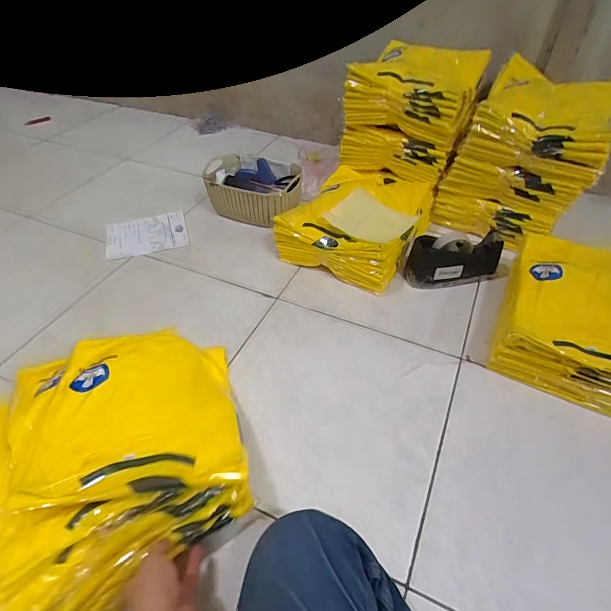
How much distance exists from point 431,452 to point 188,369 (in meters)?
0.412

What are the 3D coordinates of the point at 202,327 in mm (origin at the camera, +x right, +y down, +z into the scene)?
(-209, 44, 807)

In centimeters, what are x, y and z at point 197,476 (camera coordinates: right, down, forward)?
(-13.7, 21.6, 50.1)

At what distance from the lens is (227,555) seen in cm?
53.4

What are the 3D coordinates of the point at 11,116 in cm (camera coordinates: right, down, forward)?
(-118.9, -76.4, 160.1)

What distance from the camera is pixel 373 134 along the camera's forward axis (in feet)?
3.224

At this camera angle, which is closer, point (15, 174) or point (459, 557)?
point (459, 557)

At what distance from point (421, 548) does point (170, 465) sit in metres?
0.353

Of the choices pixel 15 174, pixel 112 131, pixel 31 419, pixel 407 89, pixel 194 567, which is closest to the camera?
pixel 194 567

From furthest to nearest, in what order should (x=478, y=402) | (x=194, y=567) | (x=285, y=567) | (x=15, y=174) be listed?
(x=15, y=174) → (x=478, y=402) → (x=194, y=567) → (x=285, y=567)

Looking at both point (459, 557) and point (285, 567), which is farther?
point (459, 557)

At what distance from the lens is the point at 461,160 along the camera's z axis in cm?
92.1

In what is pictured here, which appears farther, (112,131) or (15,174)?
(112,131)

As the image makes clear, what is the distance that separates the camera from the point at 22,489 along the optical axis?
0.465m

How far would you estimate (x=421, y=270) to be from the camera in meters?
0.855

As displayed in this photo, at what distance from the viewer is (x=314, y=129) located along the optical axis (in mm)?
1401

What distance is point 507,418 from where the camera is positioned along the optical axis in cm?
66.7

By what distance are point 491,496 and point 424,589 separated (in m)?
0.164

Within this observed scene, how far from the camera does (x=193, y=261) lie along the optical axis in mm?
947

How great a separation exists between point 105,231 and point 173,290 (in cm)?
31.5

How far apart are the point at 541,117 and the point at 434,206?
0.285 meters

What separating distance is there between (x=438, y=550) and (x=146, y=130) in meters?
1.553

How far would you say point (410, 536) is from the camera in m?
0.545
